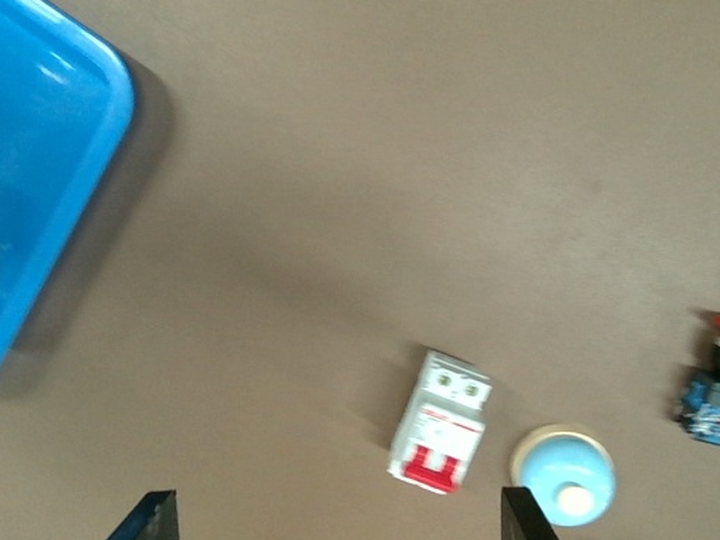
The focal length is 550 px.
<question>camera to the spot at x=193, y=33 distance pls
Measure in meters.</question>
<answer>0.359 meters.</answer>
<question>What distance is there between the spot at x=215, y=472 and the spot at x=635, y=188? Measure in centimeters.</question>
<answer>Straight line: 34.6 centimeters.</answer>
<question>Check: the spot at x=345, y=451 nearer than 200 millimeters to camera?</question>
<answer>No</answer>
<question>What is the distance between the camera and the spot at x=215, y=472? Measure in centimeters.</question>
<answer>It's about 39.4 centimeters away.</answer>
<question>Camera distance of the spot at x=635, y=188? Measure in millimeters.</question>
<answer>Around 341 millimeters.</answer>
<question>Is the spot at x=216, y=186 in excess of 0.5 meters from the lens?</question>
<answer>No</answer>
